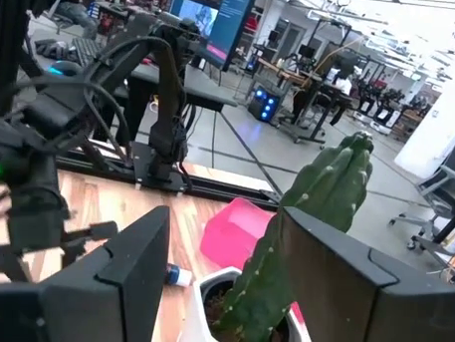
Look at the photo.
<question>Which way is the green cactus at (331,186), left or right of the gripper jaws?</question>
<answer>Right</answer>
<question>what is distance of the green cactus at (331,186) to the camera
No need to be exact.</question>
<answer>About 11 inches</answer>
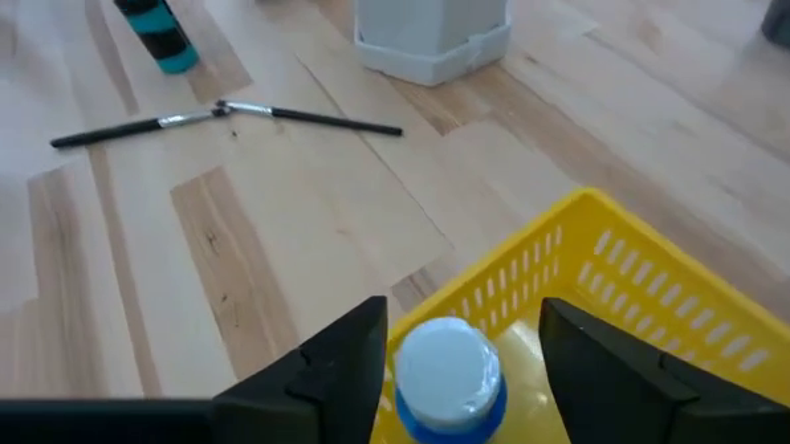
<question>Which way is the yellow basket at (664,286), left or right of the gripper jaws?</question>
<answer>Right</answer>
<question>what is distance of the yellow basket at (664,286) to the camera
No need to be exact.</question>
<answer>About 7 inches</answer>
